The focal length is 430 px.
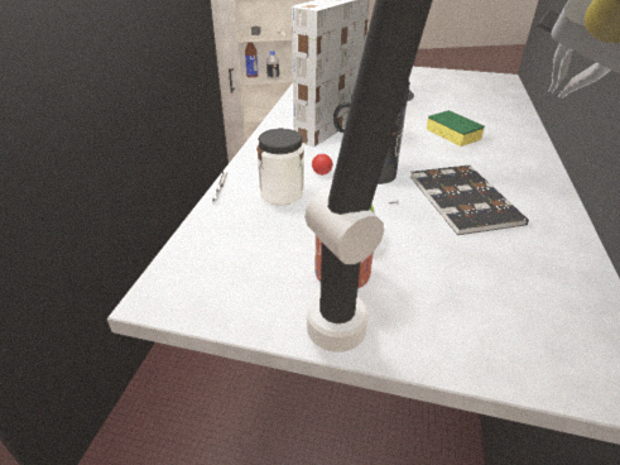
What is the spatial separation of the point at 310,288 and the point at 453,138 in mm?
551

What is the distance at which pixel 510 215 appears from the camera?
2.379ft

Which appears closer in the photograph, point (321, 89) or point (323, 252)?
point (323, 252)

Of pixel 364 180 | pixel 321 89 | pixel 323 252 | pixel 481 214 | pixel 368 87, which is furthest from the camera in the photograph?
pixel 321 89

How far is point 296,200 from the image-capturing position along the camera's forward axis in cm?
76.1

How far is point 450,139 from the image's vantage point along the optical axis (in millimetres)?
960

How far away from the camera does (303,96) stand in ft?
2.887

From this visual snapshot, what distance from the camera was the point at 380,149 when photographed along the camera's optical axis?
38.5 centimetres

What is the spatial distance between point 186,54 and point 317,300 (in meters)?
1.091

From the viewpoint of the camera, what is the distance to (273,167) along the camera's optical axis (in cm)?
70.9

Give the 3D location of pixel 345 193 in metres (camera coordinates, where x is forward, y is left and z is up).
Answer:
(0.408, -0.034, 0.037)

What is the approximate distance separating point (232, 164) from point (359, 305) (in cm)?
46.1

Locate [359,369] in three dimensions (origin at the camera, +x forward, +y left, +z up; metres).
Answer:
(0.507, -0.057, -0.156)

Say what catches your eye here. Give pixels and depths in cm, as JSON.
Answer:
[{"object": "jar", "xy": [280, 166], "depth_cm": 70.6}, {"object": "box", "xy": [326, 61], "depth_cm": 84.7}, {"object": "book", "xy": [467, 200], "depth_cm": 75.9}, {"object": "sponge", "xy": [455, 128], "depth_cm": 94.0}]

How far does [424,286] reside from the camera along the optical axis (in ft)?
2.008

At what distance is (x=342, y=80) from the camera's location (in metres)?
0.927

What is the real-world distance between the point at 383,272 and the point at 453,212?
0.190 metres
